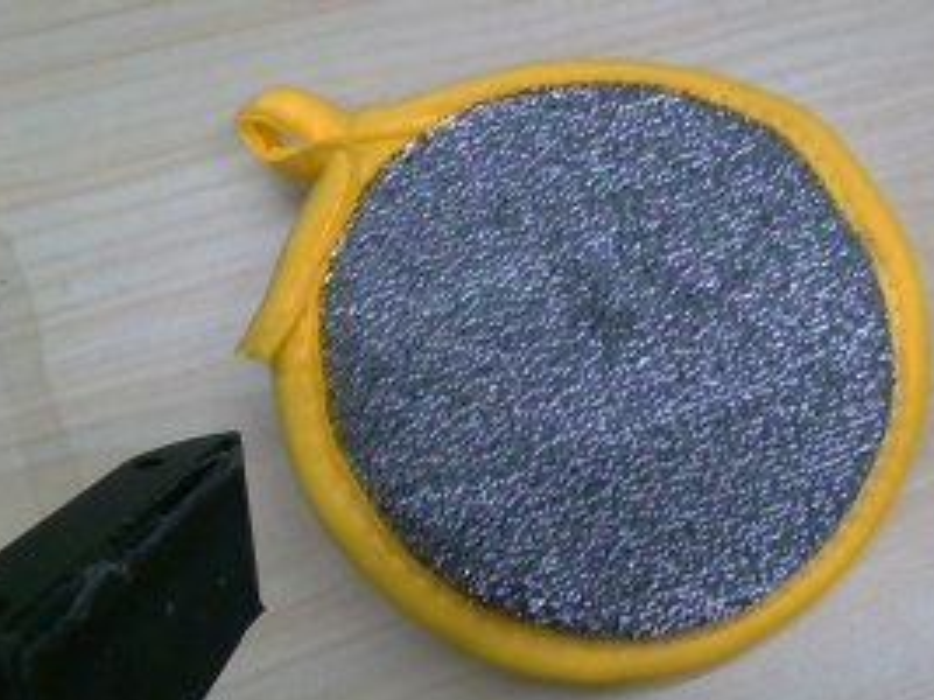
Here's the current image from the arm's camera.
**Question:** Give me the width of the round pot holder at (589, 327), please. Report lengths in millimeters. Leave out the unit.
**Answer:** 128

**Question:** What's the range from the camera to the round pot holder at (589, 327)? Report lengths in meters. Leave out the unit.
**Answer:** 0.140

